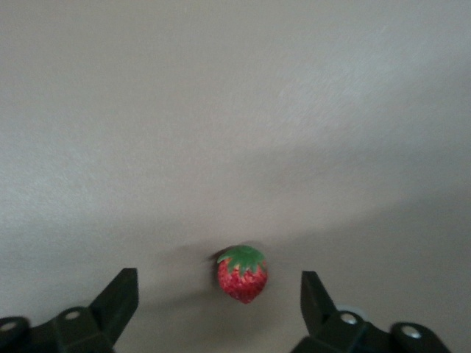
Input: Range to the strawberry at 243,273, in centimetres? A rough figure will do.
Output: 16 centimetres or so.
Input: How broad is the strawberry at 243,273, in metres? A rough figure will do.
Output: About 0.03 metres across.
